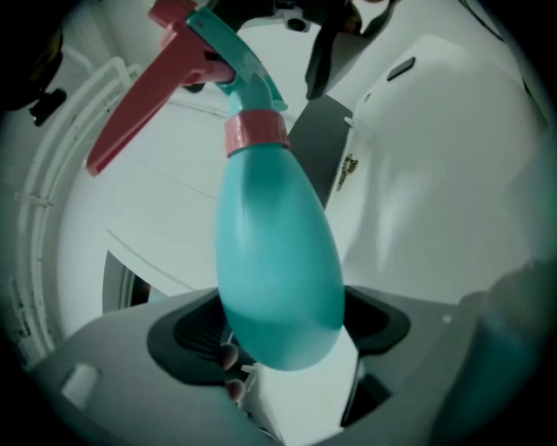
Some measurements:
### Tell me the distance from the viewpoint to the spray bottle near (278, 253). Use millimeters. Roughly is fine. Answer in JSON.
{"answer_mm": 46}

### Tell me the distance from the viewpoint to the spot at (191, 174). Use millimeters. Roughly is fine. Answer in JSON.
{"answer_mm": 602}

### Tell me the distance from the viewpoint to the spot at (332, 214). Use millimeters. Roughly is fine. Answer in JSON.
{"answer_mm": 415}

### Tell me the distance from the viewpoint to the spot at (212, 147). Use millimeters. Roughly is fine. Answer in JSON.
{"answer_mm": 643}

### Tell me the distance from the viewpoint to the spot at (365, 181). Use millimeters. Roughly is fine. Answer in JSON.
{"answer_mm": 312}

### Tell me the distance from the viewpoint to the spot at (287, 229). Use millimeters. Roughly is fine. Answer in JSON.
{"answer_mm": 47}

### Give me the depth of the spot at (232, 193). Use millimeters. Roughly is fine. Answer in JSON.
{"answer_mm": 51}

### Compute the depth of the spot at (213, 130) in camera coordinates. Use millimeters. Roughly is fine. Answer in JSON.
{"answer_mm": 653}

